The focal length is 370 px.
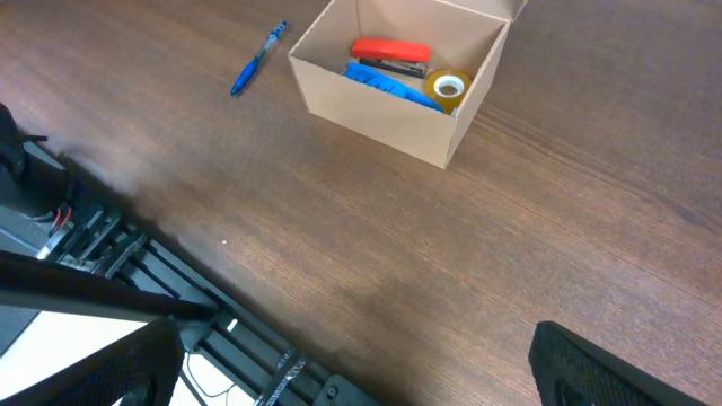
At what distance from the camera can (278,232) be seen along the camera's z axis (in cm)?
42.1

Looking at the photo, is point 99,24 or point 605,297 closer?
point 605,297

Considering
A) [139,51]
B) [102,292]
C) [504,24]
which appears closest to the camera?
[102,292]

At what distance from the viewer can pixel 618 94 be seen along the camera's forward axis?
17.25 inches

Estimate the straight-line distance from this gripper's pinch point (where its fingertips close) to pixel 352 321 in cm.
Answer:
29.2

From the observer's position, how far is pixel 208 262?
0.416 meters

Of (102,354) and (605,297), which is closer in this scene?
(102,354)

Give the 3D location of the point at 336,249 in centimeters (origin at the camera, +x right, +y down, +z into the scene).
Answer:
(-2.3, 5.3, 40.5)

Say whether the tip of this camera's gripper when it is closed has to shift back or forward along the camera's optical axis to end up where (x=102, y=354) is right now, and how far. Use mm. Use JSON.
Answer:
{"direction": "back", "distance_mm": 25}

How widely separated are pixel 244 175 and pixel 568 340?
1.394 feet

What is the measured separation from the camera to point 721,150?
39.7 cm

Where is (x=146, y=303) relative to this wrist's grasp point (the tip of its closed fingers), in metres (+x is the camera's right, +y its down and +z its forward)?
(-0.171, 0.048, 0.199)

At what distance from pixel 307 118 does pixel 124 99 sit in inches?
11.08

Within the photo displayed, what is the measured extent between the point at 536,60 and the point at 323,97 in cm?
28.3

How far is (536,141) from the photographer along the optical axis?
0.427m

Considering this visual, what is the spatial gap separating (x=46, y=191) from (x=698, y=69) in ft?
2.528

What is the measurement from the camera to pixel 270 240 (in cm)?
41.8

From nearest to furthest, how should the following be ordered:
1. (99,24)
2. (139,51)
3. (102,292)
(102,292), (139,51), (99,24)

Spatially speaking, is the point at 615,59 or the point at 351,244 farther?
the point at 615,59

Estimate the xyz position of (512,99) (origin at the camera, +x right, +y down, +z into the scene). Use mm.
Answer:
(193, -127, 453)

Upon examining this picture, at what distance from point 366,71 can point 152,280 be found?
351mm

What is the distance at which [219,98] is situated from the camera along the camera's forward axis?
0.508m

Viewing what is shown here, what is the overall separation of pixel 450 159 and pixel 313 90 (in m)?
0.179

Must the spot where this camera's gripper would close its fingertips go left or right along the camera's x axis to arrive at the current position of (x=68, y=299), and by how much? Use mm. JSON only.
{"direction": "left", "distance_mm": 179}

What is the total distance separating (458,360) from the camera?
0.348m

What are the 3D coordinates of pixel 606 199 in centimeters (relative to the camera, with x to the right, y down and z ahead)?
(26.8, -0.3, 39.1)

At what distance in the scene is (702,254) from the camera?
1.175ft
